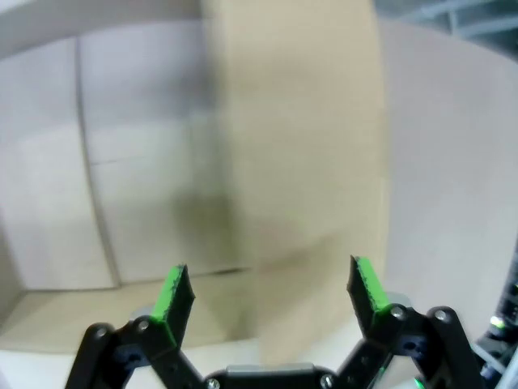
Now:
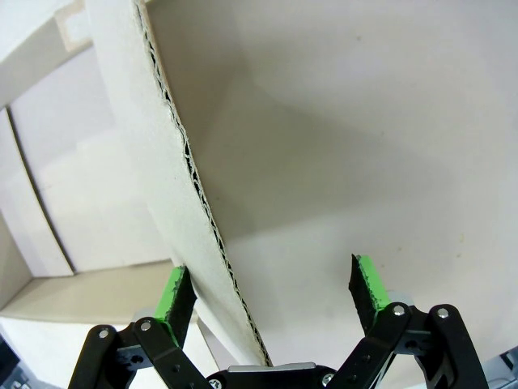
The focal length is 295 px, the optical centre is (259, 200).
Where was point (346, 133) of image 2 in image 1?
[424, 164]
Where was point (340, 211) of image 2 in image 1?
[409, 221]
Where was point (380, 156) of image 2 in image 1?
[436, 184]
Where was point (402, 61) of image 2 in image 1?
[456, 122]
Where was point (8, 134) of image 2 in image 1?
[64, 78]
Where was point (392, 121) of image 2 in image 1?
[446, 161]
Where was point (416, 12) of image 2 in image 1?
[466, 92]
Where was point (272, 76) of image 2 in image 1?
[392, 112]
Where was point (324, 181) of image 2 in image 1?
[406, 198]
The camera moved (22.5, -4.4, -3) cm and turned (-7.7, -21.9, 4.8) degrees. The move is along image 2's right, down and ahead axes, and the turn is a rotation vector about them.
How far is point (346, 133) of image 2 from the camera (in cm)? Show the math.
Match in image 1: (424, 164)
Lens distortion: too large to triangulate
Depth ≈ 24.7 cm
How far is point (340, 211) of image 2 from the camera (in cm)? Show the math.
Match in image 1: (409, 221)
Lens distortion: too large to triangulate
Depth ≈ 27.4 cm
